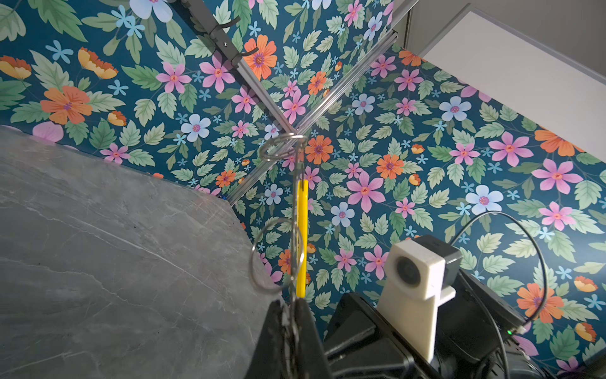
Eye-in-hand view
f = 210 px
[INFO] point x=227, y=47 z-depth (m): 0.508
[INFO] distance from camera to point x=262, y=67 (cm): 63.3
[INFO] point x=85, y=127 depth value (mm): 472
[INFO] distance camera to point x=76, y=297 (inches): 11.7
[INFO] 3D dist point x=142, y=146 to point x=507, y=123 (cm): 108.1
